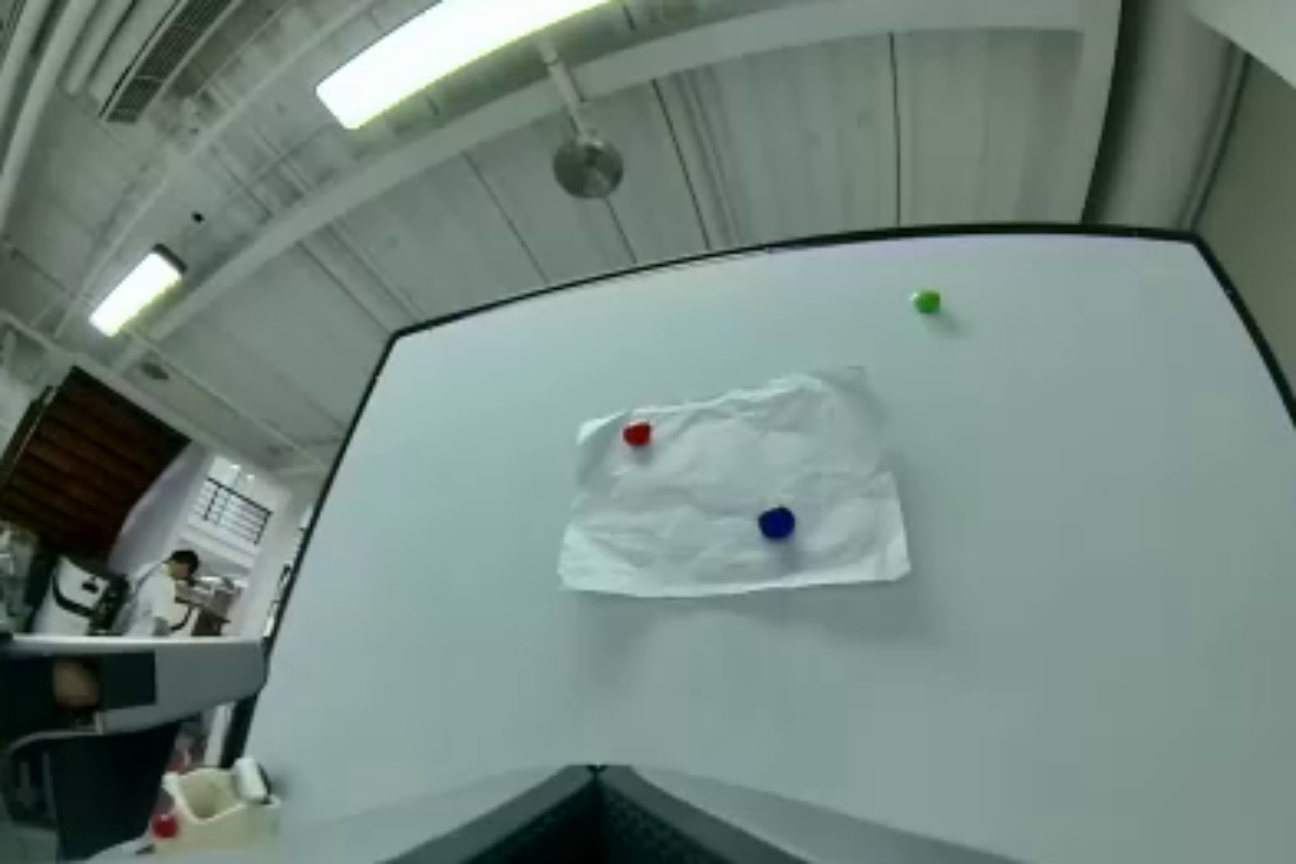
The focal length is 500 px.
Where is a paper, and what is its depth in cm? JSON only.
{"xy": [746, 486], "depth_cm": 44.6}
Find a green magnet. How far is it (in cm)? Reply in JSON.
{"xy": [928, 305], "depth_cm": 45.3}
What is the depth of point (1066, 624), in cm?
29.3
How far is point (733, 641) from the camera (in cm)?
38.8
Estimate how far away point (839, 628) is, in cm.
36.2
